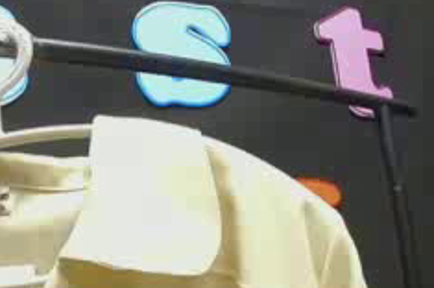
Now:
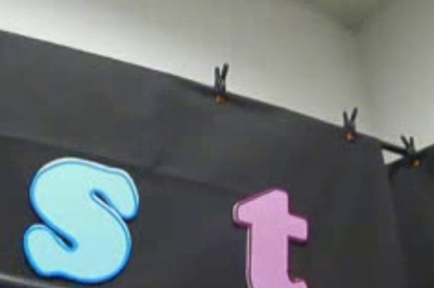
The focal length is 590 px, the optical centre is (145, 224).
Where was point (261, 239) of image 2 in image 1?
[343, 52]
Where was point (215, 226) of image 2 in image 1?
[301, 44]
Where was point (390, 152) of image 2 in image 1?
out of view
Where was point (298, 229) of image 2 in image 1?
[374, 42]
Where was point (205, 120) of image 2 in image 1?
out of view
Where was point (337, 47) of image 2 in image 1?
out of view
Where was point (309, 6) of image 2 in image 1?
out of view
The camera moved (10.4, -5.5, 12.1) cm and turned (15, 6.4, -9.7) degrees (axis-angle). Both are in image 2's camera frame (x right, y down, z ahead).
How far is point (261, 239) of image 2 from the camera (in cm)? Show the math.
In image 1: (343, 52)
Lens distortion: too large to triangulate
Depth by eye: about 117.7 cm
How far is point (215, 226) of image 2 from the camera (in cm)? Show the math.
In image 1: (301, 44)
Lens distortion: too large to triangulate
Depth by eye: about 114.5 cm
